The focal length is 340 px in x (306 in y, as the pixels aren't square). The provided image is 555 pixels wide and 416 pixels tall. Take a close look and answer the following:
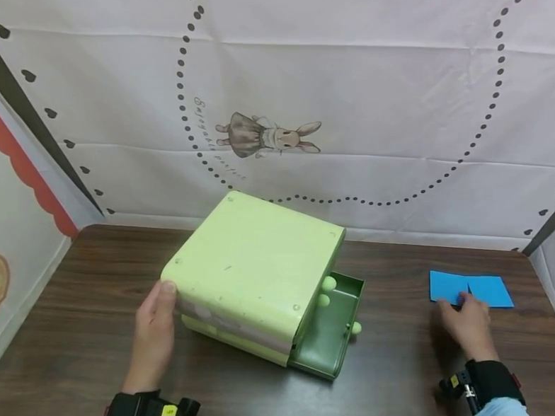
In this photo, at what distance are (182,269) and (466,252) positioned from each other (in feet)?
2.074

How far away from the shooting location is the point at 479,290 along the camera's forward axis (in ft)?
2.134

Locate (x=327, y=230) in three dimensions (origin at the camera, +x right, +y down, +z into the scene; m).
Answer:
(0.074, 0.037, 0.503)

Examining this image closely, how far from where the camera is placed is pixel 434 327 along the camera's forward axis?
616 millimetres

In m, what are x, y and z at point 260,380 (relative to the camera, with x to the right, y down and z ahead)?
(-0.028, 0.317, 0.564)

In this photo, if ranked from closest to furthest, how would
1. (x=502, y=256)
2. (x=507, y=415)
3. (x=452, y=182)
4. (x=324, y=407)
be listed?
(x=507, y=415), (x=324, y=407), (x=452, y=182), (x=502, y=256)

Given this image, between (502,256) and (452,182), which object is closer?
(452,182)

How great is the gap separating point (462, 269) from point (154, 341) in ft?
1.999

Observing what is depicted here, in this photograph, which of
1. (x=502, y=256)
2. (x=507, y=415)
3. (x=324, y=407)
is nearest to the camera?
(x=507, y=415)

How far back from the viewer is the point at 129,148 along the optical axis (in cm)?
62.5

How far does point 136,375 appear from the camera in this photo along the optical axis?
0.430 m

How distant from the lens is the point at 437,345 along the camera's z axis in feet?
1.934

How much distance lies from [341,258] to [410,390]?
1.009 feet

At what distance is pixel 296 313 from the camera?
0.413m

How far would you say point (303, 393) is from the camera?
544mm

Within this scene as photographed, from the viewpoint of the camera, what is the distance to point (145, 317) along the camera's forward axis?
1.476 feet

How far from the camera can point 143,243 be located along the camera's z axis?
0.779 metres

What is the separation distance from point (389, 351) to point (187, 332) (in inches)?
14.35

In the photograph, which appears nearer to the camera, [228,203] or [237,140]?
[228,203]

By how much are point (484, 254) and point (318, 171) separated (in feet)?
1.470

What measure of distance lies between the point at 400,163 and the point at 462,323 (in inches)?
12.39

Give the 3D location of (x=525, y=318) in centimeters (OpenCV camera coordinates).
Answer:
(47.0, 23.2, 61.0)

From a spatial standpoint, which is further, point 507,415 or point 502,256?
point 502,256
